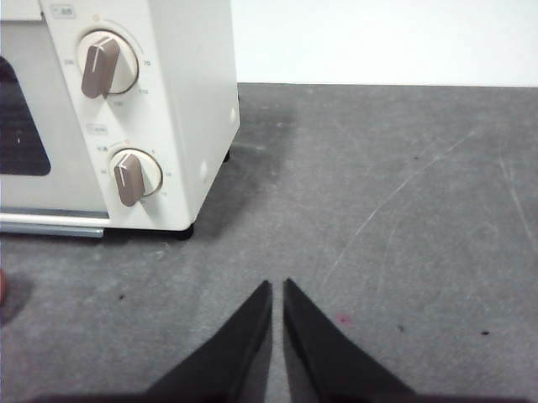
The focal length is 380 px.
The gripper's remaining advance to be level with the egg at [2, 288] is 5 inches.
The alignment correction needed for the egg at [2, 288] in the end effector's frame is 7 inches left and 3 inches down.
